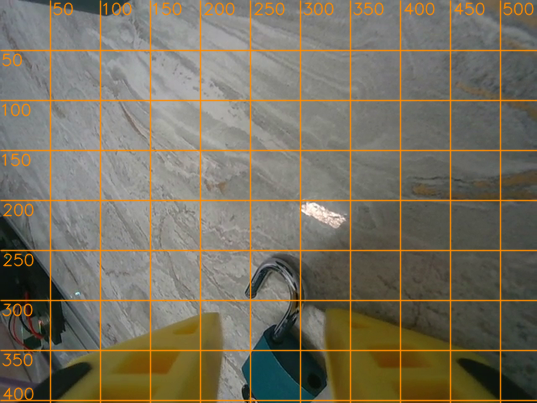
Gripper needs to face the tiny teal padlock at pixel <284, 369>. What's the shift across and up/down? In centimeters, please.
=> right by 0.3 and down by 1.7
